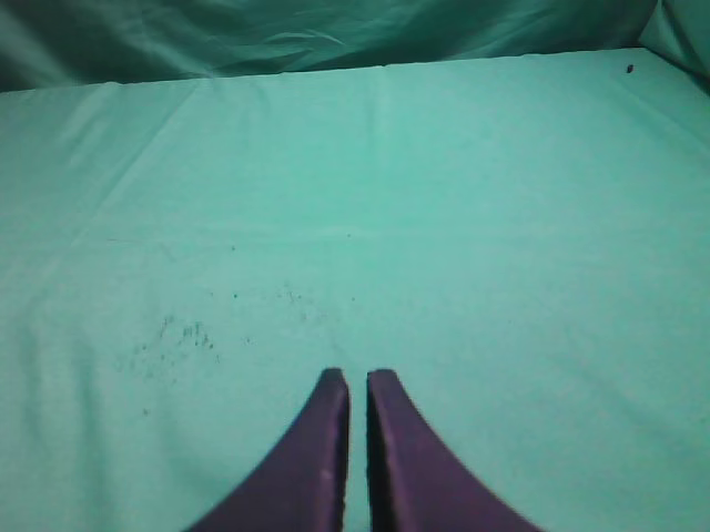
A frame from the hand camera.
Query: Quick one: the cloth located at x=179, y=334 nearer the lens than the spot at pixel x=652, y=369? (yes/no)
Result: no
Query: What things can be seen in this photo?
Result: A green cloth-like sheet with dark specks on it, and the two dark fingers of the gripper.
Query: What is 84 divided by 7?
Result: 12
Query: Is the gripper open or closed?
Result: Nearly closed, with a narrow gap
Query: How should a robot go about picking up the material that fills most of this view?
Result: Pinch a raised fold or edge gently and lift slowly so it doesn't snag.
